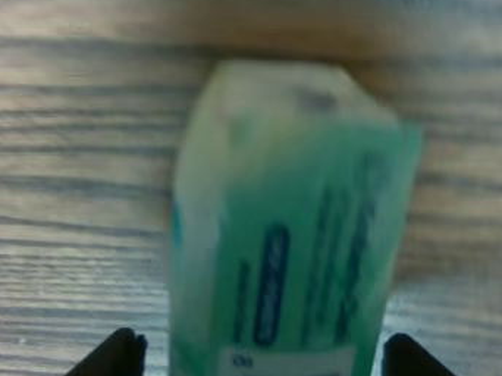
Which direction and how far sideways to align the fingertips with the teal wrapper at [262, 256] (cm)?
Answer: 0.2 cm to the left
